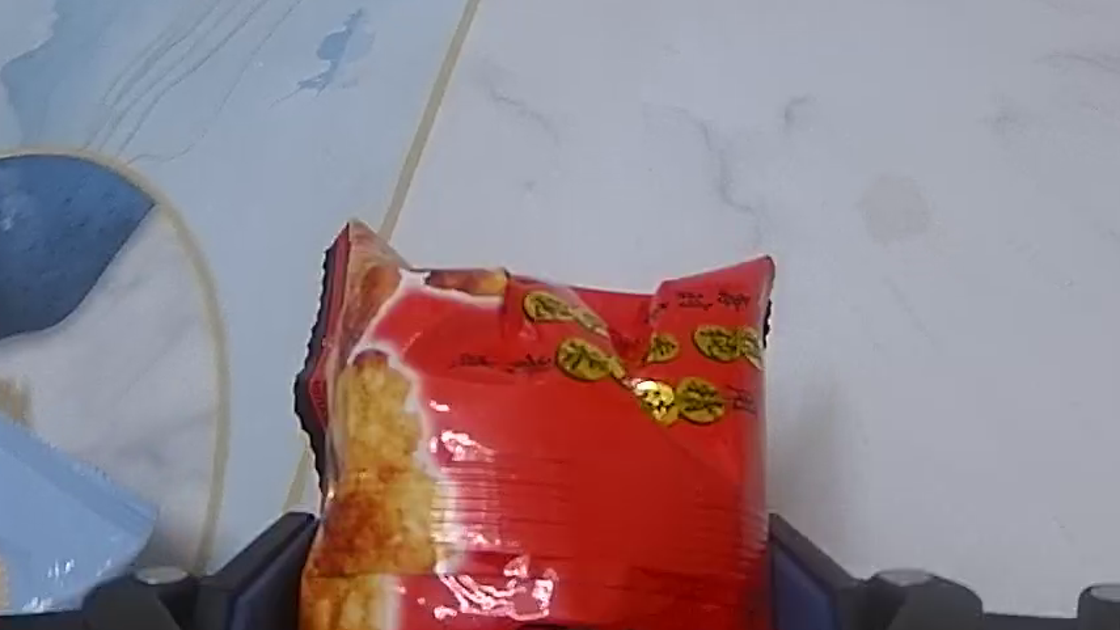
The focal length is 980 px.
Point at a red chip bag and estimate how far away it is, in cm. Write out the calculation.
Location: (539, 463)
Edges: (322, 512), (765, 532)
Span in pixels = sqrt((765 - 322)^2 + (532 - 512)^2) = 443 px
Real span ≈ 5.6 cm
Depth = focal length * real span / span in pixels = 980 * 5.6 / 443 = 12.4 cm
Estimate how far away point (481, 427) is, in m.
0.12
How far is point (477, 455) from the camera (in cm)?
11.6
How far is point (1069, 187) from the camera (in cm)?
22.6
